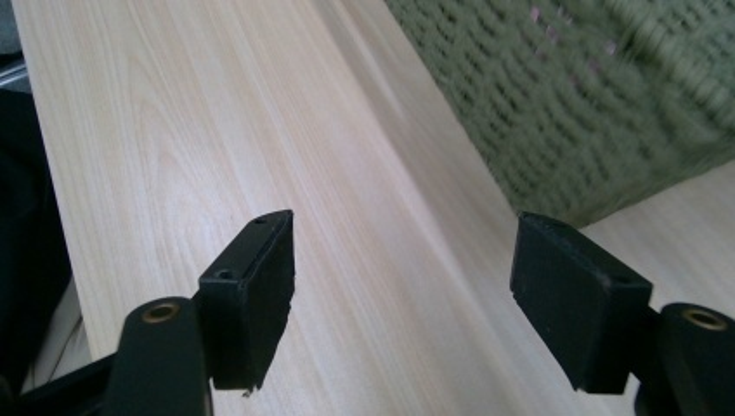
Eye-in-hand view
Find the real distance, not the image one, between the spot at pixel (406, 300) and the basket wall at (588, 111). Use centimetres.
11.9

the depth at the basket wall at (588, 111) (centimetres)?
13.1

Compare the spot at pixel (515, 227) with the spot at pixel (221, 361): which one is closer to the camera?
spot at pixel (221, 361)

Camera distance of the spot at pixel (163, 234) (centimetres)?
21.7

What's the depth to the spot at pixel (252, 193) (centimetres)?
22.1

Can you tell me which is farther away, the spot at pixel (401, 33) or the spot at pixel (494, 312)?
spot at pixel (401, 33)

